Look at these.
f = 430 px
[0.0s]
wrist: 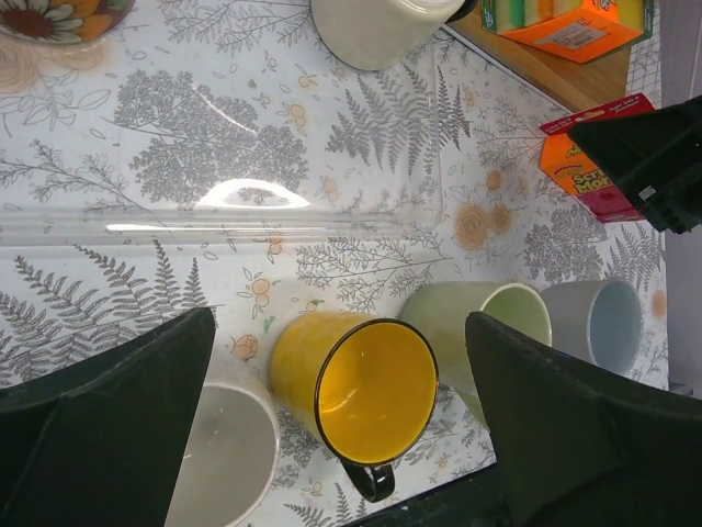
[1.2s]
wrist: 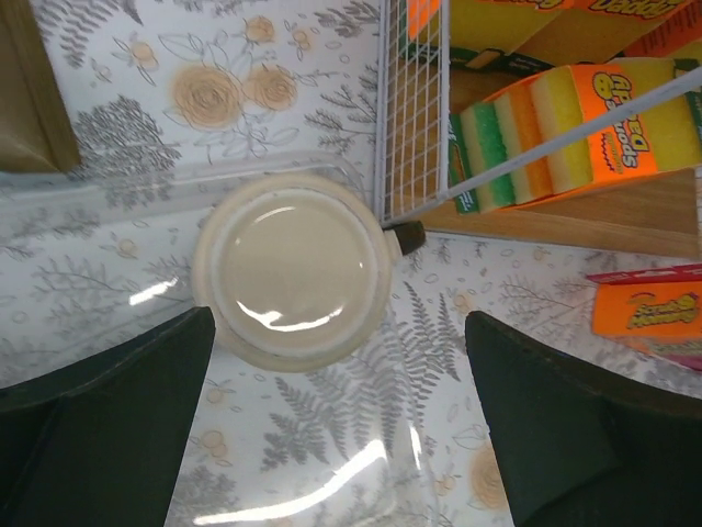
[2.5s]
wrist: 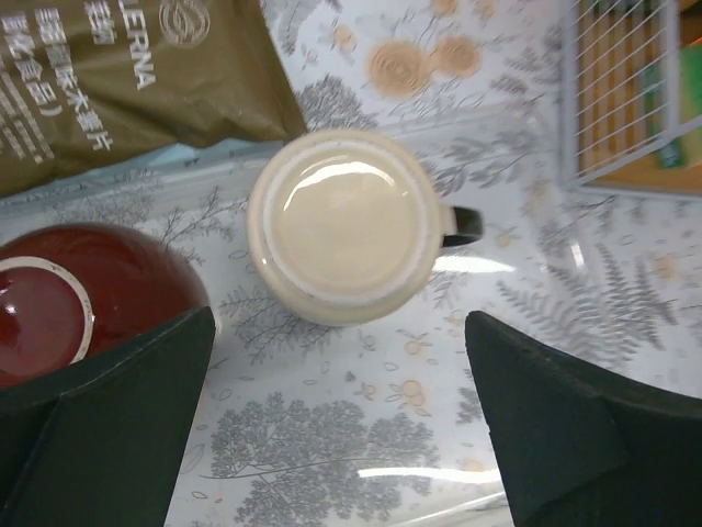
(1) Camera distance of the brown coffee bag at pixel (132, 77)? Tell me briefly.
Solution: About 21.6 centimetres.
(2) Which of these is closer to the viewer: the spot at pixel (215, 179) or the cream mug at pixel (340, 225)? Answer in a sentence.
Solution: It's the cream mug at pixel (340, 225).
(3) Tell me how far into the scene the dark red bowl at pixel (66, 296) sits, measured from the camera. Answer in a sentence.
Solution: It's roughly 16.8 centimetres from the lens.
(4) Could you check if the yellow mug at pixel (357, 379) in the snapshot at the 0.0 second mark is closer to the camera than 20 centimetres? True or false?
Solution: false
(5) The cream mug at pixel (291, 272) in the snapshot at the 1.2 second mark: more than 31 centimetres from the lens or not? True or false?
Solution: false
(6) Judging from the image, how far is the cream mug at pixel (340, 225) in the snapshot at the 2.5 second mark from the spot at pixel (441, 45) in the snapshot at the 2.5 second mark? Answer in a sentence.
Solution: It comes to 17.8 centimetres.
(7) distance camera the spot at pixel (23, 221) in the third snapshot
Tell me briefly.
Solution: 24.8 centimetres or so.
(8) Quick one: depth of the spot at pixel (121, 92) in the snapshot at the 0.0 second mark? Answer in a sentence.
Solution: It's 26.2 centimetres away.
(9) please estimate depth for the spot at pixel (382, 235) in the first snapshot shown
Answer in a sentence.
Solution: The camera is 35.7 centimetres from the spot at pixel (382, 235) in the first snapshot shown.
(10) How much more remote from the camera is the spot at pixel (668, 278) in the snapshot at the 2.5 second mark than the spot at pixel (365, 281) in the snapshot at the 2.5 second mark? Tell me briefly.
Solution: Roughly 10.0 centimetres.
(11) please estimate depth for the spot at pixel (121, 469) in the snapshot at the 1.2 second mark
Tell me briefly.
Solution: About 8.9 centimetres.
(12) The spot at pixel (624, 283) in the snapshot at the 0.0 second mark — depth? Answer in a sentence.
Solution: I'd say 36.5 centimetres.
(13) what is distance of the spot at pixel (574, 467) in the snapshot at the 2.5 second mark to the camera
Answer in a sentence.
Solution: It's roughly 8.0 centimetres from the lens.
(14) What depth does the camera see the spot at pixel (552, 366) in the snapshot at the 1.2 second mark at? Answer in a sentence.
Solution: Its depth is about 9.3 centimetres.
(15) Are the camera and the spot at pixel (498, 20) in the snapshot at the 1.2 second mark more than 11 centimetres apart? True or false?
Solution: true
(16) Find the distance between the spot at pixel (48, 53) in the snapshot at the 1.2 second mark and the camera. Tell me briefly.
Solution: Somewhere near 23.2 centimetres.
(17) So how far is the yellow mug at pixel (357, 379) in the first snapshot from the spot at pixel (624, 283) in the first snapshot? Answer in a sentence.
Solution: My estimate is 24.5 centimetres.
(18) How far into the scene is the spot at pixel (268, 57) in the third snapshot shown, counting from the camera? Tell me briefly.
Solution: 24.7 centimetres.
